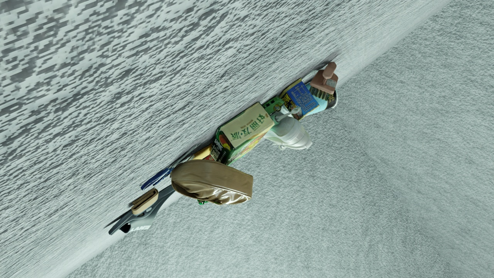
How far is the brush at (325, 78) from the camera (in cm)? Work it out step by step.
Opposite edges: (328, 63), (328, 100)
Real size parallel to the image plane ≈ 9.9 cm
Size in pixels = 100 − 63 = 37 px
Focal length ≈ 350 px
Distance = focal length × real size ÷ size in pixels = 350 × 9.9 ÷ 37 = 93.6 cm
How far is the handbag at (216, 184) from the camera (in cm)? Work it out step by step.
Opposite edges: (171, 172), (252, 191)
Real size parallel to the image plane ≈ 20.3 cm
Size in pixels = √((252 − 171)² + (191 − 172)²) = 83 px
Distance = focal length × real size ÷ size in pixels = 350 × 20.3 ÷ 83 = 85.6 cm
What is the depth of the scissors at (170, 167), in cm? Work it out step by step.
Opposite edges: (141, 189), (200, 145)
Real size parallel to the image plane ≈ 16.7 cm
Size in pixels = √((200 − 141)² + (189 − 145)²) = 74 px
Distance = focal length × real size ÷ size in pixels = 350 × 16.7 ÷ 74 = 79.0 cm
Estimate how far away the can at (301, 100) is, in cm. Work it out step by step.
Opposite edges: (288, 86), (307, 114)
Real size parallel to the image plane ≈ 8.8 cm
Size in pixels = √((307 − 288)² + (114 − 86)²) = 34 px
Distance = focal length × real size ÷ size in pixels = 350 × 8.8 ÷ 34 = 90.6 cm
